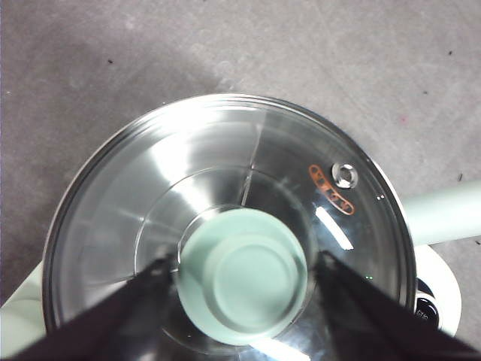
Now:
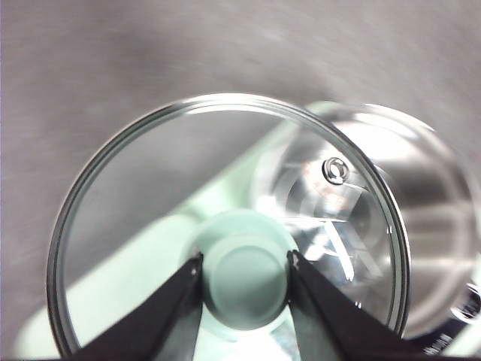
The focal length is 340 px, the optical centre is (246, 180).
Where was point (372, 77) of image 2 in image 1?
[258, 49]
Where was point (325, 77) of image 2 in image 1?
[201, 62]
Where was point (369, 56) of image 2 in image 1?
[249, 24]
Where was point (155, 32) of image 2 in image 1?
out of view
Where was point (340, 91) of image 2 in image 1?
[223, 75]
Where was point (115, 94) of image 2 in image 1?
out of view
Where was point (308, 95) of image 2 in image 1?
[184, 90]
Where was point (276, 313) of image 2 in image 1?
moved
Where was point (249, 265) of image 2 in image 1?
moved
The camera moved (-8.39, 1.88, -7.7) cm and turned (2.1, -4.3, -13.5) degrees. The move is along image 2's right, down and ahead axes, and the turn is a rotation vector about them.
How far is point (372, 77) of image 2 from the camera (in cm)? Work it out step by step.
Match in image 1: (258, 49)
Lens distortion: small
Without the rotation = (258, 49) rotated by (-2.1, 4.3, 13.5) degrees = (312, 71)
Parallax in x = 312 - 372 = -60 px
Pixels from centre = 312 - 246 = 66 px
Depth = (focal length × move right - pixels from centre × move ahead) / parallax = (340 × (-8.39) - 66 × (-7.7)) / (-60) = (-2852.6 - (-508.2)) / (-60) = -2344.4 / (-60) = 39.1 cm
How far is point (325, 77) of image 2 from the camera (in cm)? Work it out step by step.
Match in image 1: (201, 62)
Lens distortion: small
Without the rotation = (201, 62) rotated by (-2.1, 4.3, 13.5) degrees = (254, 72)
Parallax in x = 254 - 325 = -71 px
Pixels from centre = 254 - 246 = 8 px
Depth = (focal length × move right - pixels from centre × move ahead) / parallax = (340 × (-8.39) - 8 × (-7.7)) / (-71) = (-2852.6 - (-61.6)) / (-71) = -2791 / (-71) = 39.3 cm
